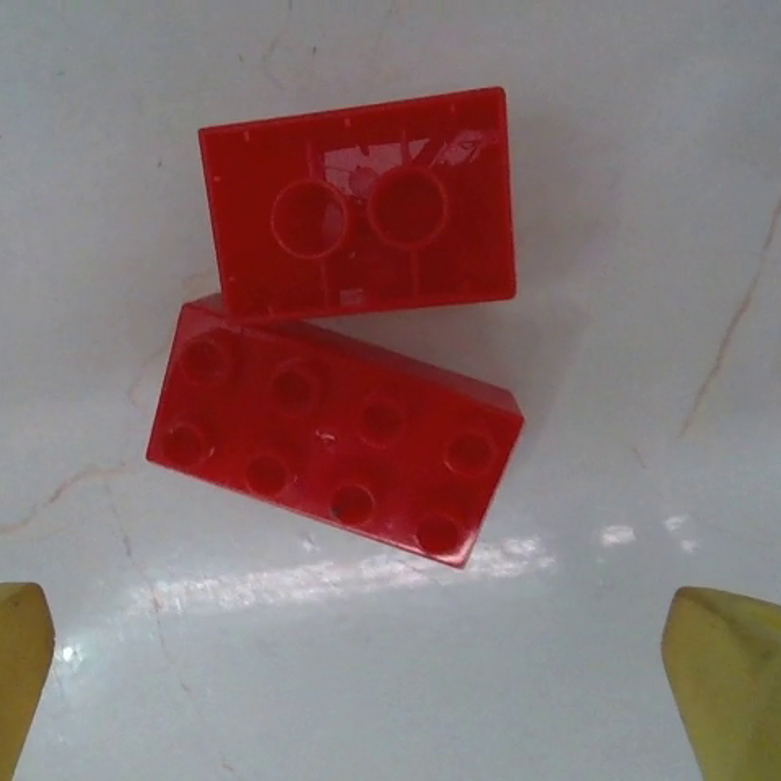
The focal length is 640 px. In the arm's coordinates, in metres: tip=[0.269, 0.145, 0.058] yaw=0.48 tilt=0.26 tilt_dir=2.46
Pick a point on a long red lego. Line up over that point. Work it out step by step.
Long red lego: at (314, 422)
Where the gripper would land: (372, 543)
Gap right in the image ~ -0.011 m
Gap up in the image ~ 0.023 m
Image right, in the arm's axes = (cos(yaw), sin(yaw)) = (cos(0.48), sin(0.48)) = (0.887, 0.462)
Image up, in the arm's axes = (-sin(yaw), cos(yaw)) = (-0.462, 0.887)
Move = gap right * image right + gap up * image up = -0.011 * (0.887, 0.462) + 0.023 * (-0.462, 0.887) = (-0.020, 0.015) m
New position = tip + move = (0.269, 0.145) + (-0.020, 0.015) = (0.249, 0.160) m
Distance to move = sqrt((-0.020)**2 + 0.015**2) = 0.025 m
Lined up before moving (within 0.02 m)? 0.025 >= 0.02, so no
